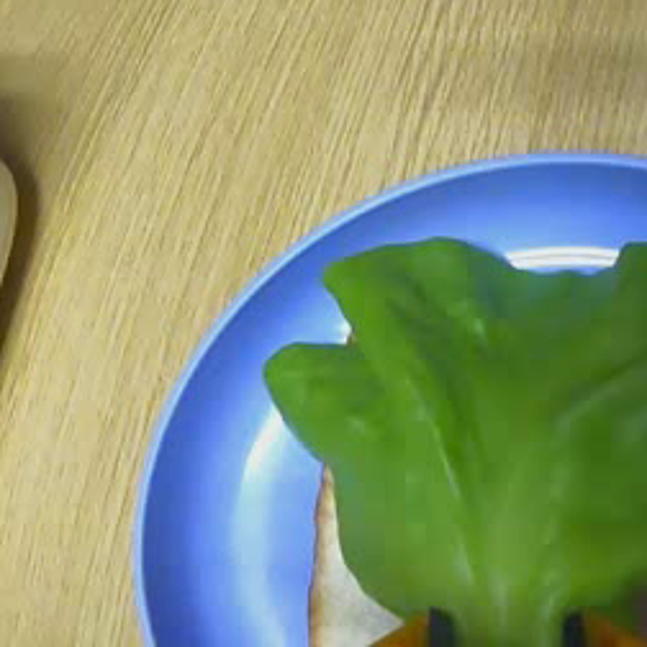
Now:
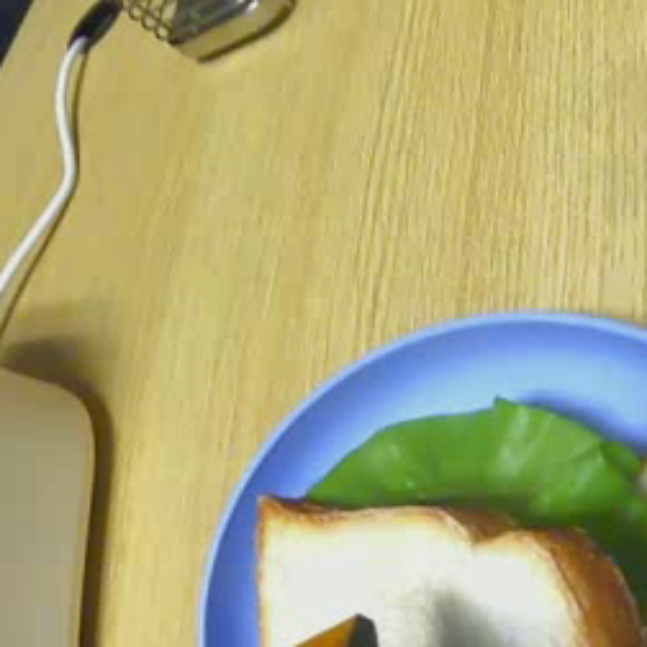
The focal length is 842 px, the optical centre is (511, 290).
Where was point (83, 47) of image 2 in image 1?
out of view
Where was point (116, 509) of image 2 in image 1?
[19, 314]
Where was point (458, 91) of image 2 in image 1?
out of view
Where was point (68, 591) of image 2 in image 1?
out of view
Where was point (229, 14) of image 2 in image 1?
out of view
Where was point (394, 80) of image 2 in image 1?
out of view
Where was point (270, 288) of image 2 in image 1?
[282, 81]
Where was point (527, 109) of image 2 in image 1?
out of view
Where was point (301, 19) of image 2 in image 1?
out of view
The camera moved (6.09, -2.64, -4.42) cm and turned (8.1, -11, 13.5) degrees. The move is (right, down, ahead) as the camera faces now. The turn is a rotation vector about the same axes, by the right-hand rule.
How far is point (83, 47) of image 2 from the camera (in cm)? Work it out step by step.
Same point in image 1: out of view, so can't triangulate
Estimated depth ≈ 50.4 cm
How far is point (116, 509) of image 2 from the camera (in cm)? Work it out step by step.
Same point in image 1: (19, 314)
Lens distortion: too large to triangulate
Estimated depth ≈ 32.3 cm
